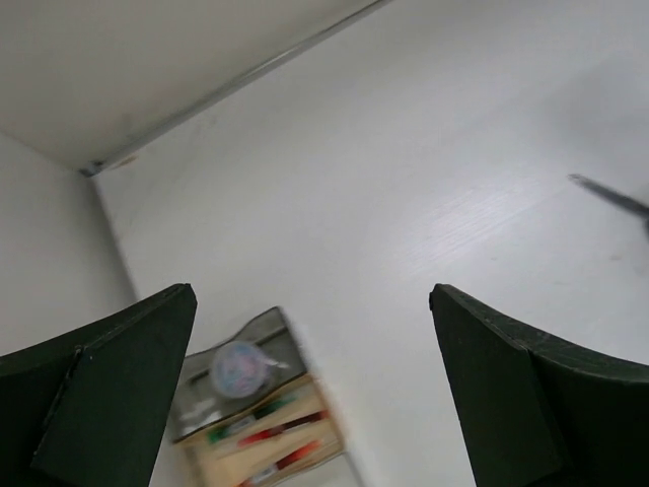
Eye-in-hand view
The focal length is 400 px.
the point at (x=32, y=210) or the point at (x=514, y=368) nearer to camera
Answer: I'd say the point at (x=514, y=368).
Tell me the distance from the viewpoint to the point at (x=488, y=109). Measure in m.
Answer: The point at (x=488, y=109) sits about 0.528 metres away.
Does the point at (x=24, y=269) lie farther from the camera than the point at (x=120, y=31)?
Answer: no
